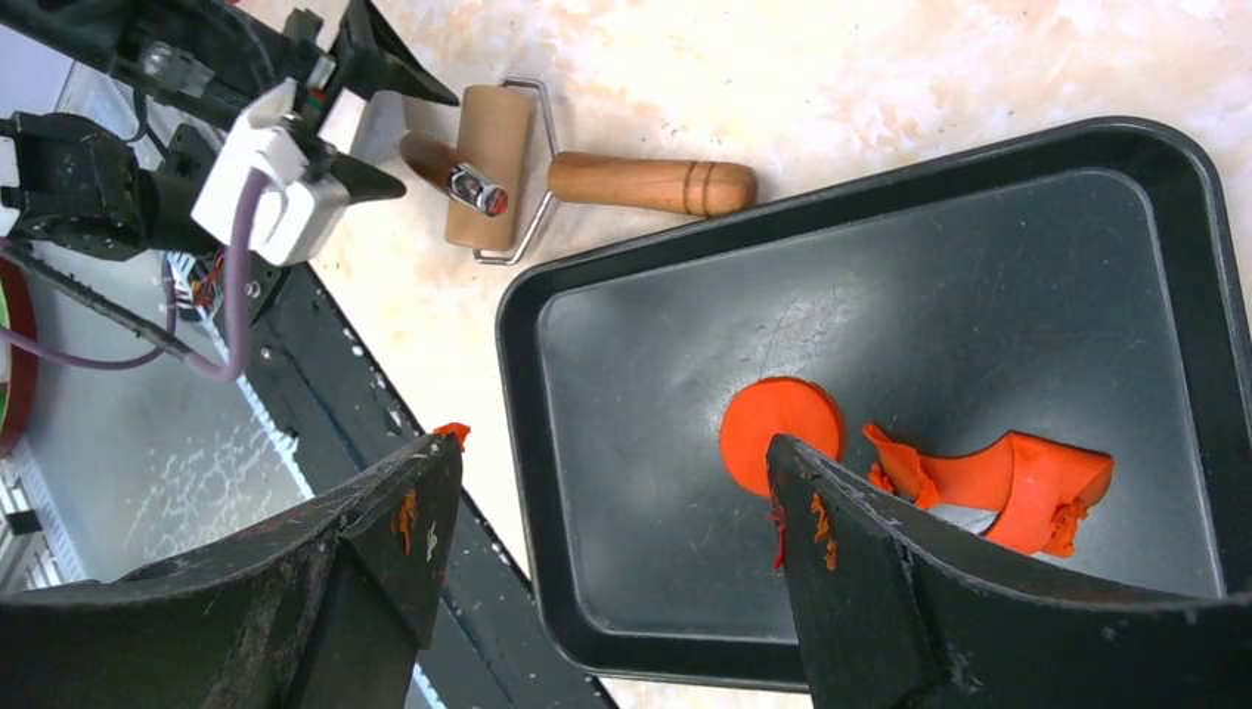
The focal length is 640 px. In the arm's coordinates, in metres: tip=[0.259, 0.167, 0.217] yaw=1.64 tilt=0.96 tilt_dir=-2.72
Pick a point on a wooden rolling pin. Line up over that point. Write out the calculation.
Wooden rolling pin: pixel (693, 188)
Where the gripper would land: (788, 402)
Offset right in the picture ≈ -0.044 m
Offset up in the picture ≈ 0.109 m
Picture right, in the arm's axes = (cos(yaw), sin(yaw)) = (cos(1.64), sin(1.64)) = (-0.069, 0.998)
Picture up, in the arm's axes = (-sin(yaw), cos(yaw)) = (-0.998, -0.069)
Move = offset right × picture right + offset up × picture up = -0.044 × (-0.069, 0.998) + 0.109 × (-0.998, -0.069) = (-0.106, -0.051) m
Target = tip + move = (0.259, 0.167) + (-0.106, -0.051) = (0.153, 0.116) m
Distance to move = √((-0.106)² + (-0.051)²) = 0.118 m
Already lined up (within 0.02 m)? 0.118 ≥ 0.02, so no
